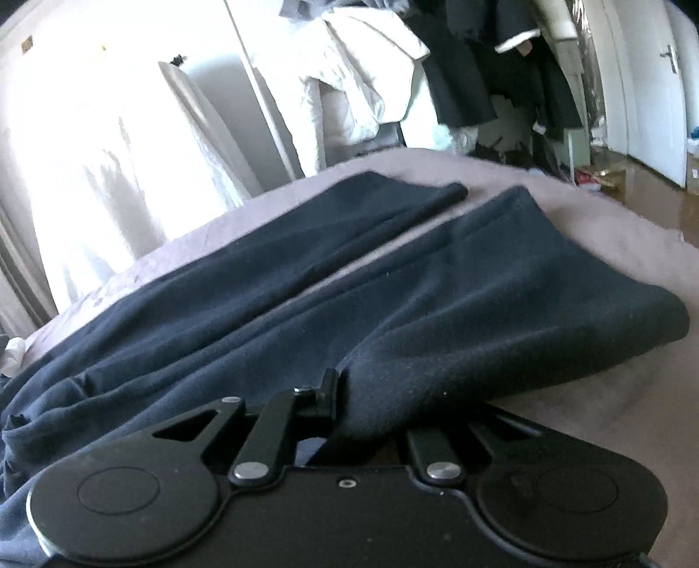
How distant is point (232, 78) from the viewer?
958 millimetres

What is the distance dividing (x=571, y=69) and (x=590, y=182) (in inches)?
35.15

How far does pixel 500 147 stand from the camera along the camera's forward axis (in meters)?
1.354

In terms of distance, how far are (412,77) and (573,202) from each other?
0.799 m

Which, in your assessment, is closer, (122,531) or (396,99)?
(122,531)

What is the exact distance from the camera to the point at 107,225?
2.651 ft

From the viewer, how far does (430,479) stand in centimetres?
5.4

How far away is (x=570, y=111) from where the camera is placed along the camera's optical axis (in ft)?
3.444

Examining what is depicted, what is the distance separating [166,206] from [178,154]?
166 millimetres

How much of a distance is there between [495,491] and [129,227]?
1084 millimetres

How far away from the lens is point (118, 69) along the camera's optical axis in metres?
0.872

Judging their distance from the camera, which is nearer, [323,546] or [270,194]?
[323,546]

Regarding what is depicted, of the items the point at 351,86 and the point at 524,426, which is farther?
the point at 351,86

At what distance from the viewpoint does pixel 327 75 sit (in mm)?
844

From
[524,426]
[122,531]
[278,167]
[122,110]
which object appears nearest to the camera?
[122,531]

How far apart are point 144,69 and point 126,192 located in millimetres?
446

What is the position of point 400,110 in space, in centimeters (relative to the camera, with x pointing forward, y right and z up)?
(92.9, 19.4, 63.7)

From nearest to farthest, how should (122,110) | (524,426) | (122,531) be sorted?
(122,531), (524,426), (122,110)

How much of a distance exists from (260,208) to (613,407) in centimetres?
69.9

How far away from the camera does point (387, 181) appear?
0.488 m

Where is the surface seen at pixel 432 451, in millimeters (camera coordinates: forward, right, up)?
(64, 20, -32)

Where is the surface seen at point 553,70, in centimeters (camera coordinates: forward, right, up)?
(94.7, 95.2, 105.1)

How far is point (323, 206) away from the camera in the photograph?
46.4 cm
